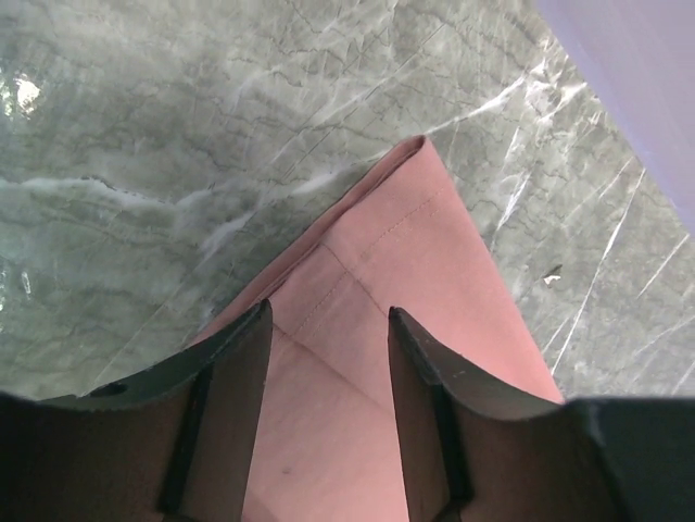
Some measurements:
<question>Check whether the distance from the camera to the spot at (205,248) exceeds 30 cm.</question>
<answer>No</answer>
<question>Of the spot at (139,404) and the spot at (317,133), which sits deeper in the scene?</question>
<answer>The spot at (317,133)</answer>
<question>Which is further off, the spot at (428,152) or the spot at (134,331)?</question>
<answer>The spot at (428,152)</answer>
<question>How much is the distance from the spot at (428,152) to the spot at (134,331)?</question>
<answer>About 13.0 cm</answer>
